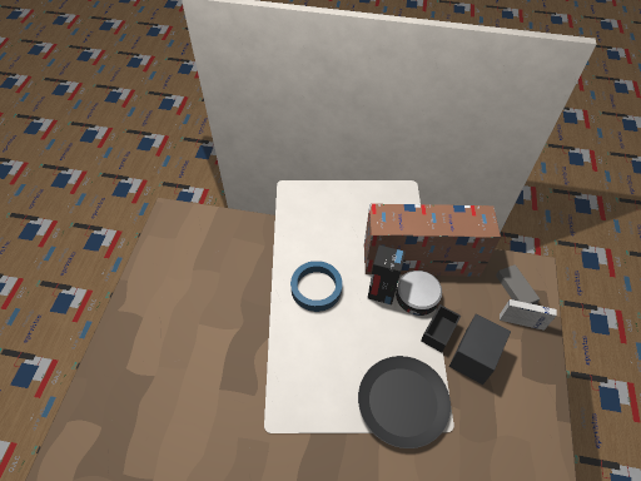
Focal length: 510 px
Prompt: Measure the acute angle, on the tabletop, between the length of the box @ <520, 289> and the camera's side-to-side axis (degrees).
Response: 68

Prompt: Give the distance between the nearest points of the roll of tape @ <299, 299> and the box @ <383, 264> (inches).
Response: 2

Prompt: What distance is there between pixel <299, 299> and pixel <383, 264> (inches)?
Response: 7

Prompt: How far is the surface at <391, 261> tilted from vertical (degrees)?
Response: 89

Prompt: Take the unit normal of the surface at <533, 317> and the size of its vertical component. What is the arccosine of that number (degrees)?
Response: 89

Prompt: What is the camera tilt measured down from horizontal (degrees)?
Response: 55

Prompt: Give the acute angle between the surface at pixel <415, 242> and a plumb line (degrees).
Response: 1

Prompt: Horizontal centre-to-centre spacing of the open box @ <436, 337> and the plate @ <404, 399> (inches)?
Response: 6

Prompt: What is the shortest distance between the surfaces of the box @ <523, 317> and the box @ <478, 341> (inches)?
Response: 2

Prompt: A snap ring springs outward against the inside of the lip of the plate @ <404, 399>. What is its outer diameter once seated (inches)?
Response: 6

